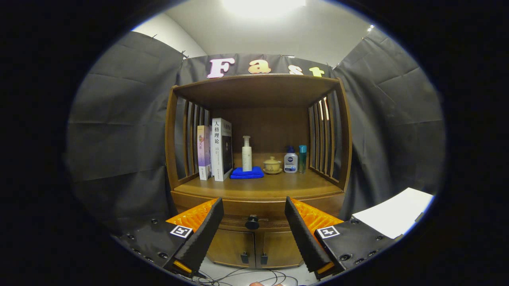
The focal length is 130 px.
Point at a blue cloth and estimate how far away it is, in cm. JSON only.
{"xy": [255, 174], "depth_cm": 50.6}
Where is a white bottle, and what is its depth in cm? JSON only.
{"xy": [246, 149], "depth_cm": 56.2}
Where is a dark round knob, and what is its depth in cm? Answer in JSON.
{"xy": [251, 223], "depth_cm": 26.8}
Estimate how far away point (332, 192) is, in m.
0.313
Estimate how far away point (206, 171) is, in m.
0.470
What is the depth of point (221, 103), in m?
0.552
